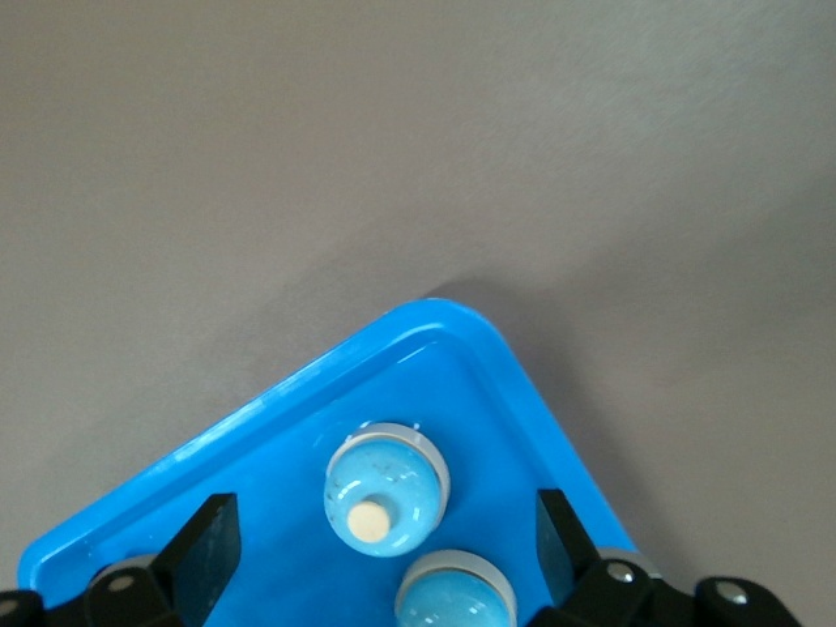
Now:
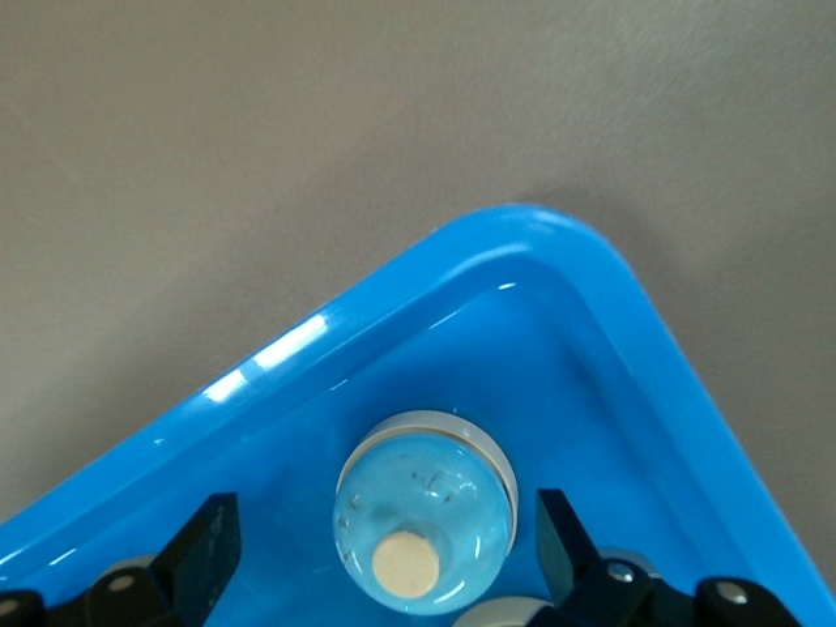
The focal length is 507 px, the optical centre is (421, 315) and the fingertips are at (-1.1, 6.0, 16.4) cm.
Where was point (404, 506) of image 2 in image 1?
[368, 486]
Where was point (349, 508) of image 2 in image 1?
[333, 487]
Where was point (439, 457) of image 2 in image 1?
[392, 454]
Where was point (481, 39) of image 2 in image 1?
[420, 181]
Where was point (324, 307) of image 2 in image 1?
[319, 357]
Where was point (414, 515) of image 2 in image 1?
[374, 491]
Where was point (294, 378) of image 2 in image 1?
[299, 401]
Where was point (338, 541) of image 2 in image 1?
[327, 508]
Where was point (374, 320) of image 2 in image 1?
[351, 365]
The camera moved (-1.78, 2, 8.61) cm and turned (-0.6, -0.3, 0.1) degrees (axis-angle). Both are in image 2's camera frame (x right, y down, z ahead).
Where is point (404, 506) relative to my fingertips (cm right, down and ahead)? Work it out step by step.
Match in image 1: (368, 486)
Lens distortion: small
With the camera's turn undone = (368, 486) rotated by (0.6, 0.3, -0.1) degrees = (371, 480)
Disparity in x = 371 - 404 = -33 px
Pixels from centre = 371 - 421 = -50 px
Depth = (focal length · move right - pixels from centre · move ahead) / disparity = (507 · (-1.78) - (-50) · 8.61) / (-33) = (-902.46 - (-430.5)) / (-33) = -471.96 / (-33) = 14.3 cm
Right of the camera = (x - centre x) · depth / focal length = (404 - 421) · 14.3 / 507 = -0.5 cm
Down from the camera = (y - centre y) · depth / focal length = (506 - 315) · 14.3 / 507 = 5.4 cm
Offset = (right, down, depth) - fingertips = (-0.5, 5.4, 14.3) - (-1.1, 6.0, 16.4) = (0.6, -0.6, -2.1) cm
Would the fingertips close on that exact spot? yes
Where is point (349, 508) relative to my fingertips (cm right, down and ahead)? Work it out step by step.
Match in image 1: (333, 487)
Lens distortion: small
With the camera's turn undone = (333, 487) rotated by (0.6, 0.3, -0.1) degrees = (336, 481)
Disparity in y = 481 - 508 = -27 px
Pixels from centre = 481 - 315 = 166 px
Depth = (focal length · move down - pixels from centre · move ahead) / disparity = (507 · 2 - 166 · 8.61) / (-27) = (1014 - 1429.26) / (-27) = -415.26 / (-27) = 15.4 cm
Right of the camera = (x - centre x) · depth / focal length = (349 - 421) · 15.4 / 507 = -2.2 cm
Down from the camera = (y - centre y) · depth / focal length = (508 - 315) · 15.4 / 507 = 5.9 cm
Offset = (right, down, depth) - fingertips = (-2.2, 5.9, 15.4) - (-1.1, 6.0, 16.4) = (-1.1, -0.1, -1.0) cm
Would the fingertips close on that exact spot? yes
